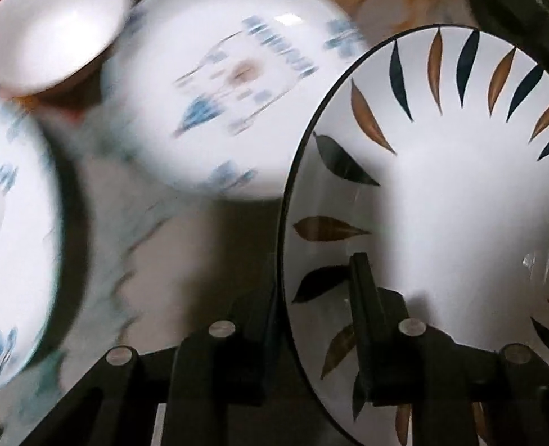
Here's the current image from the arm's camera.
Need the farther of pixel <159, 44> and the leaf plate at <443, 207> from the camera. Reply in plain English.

The farther one is pixel <159, 44>.

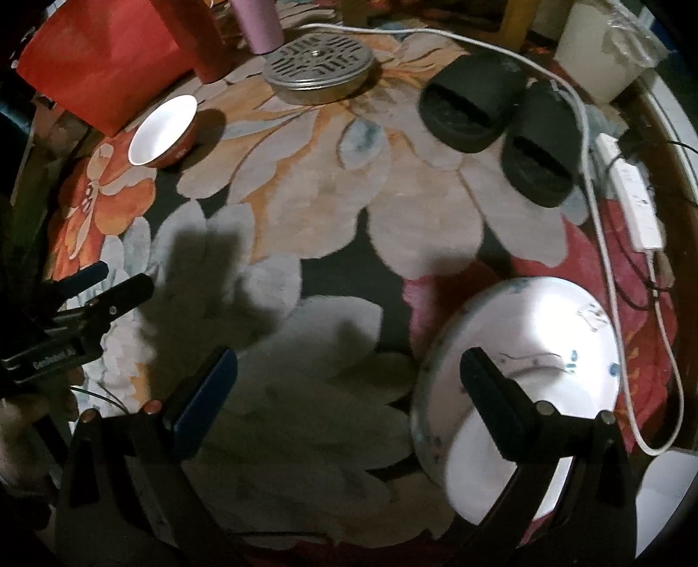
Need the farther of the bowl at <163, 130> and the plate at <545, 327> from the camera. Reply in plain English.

The farther one is the bowl.

